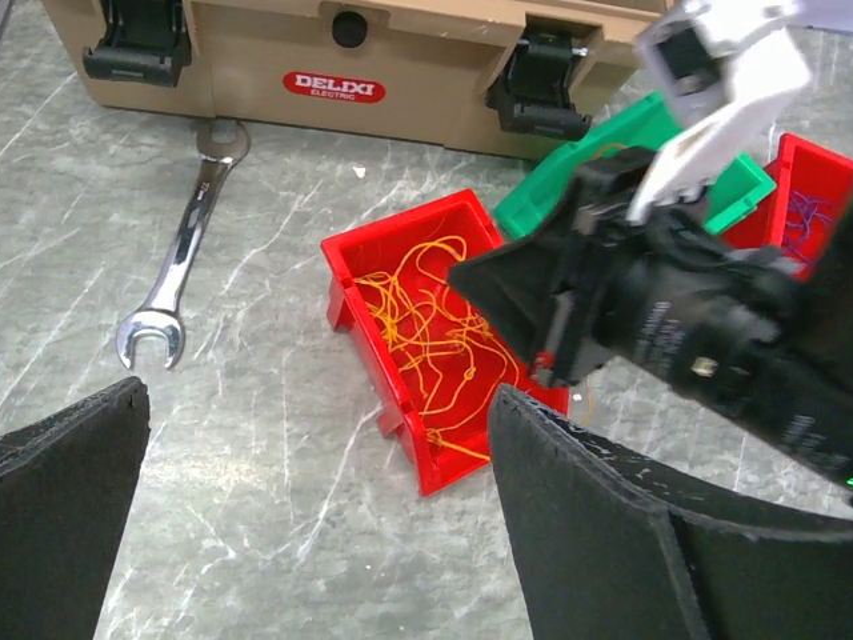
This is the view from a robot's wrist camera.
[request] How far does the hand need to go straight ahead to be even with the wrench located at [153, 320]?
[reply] Approx. 189 mm
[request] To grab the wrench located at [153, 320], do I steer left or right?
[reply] Left
